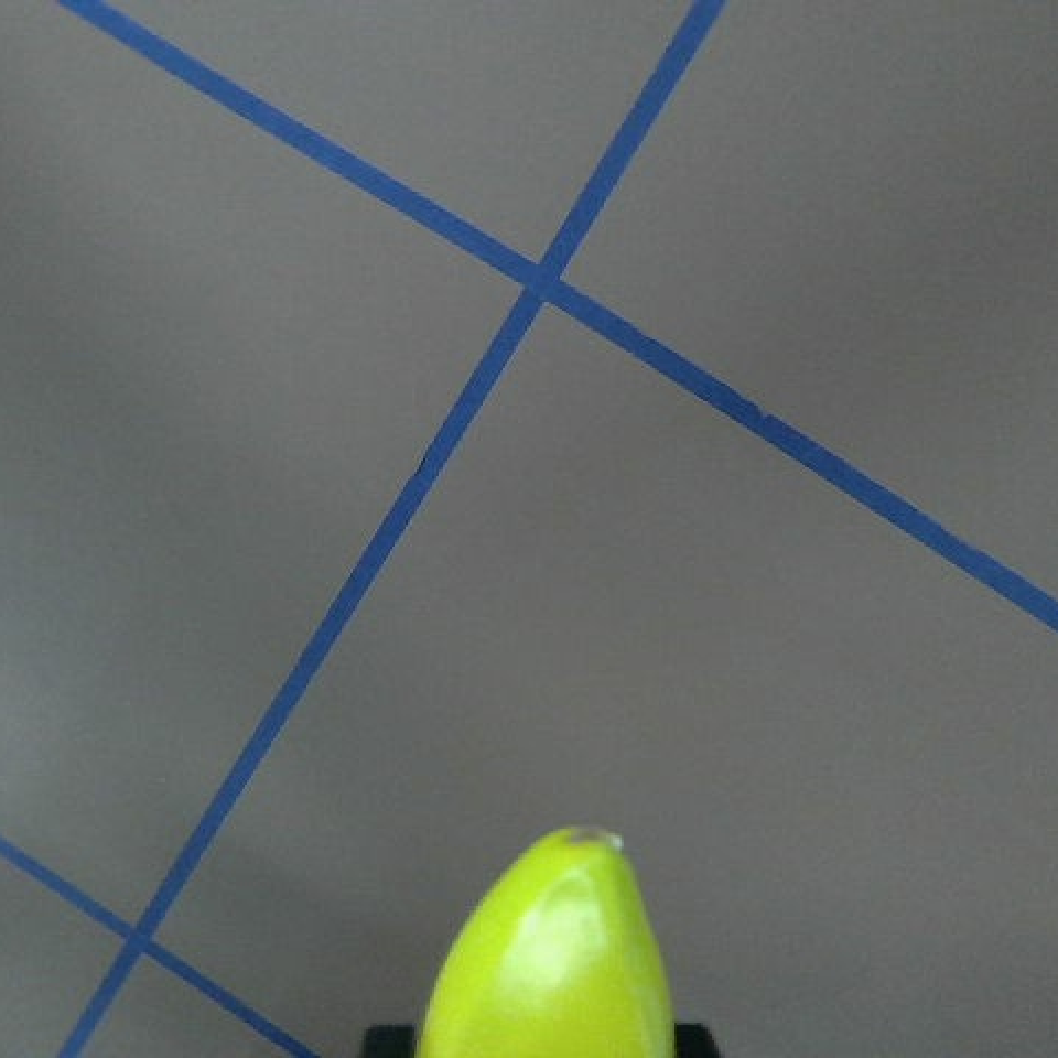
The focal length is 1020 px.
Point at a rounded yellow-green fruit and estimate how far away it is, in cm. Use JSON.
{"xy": [552, 970], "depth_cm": 13.8}
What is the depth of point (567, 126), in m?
0.396
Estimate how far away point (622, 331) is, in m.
0.411
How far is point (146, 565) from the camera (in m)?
0.483
